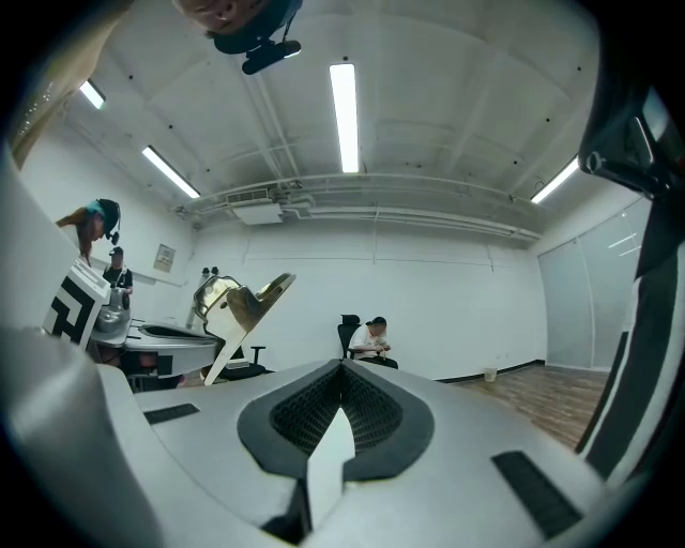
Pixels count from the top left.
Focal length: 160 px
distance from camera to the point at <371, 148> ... 2.20 meters
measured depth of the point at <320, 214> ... 2.55 meters
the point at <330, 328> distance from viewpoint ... 2.52 meters
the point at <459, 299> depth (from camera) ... 2.53 meters
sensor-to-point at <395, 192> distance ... 2.63 meters
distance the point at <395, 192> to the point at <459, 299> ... 2.24 meters
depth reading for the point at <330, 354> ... 2.42 meters
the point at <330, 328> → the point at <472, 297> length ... 2.62 meters
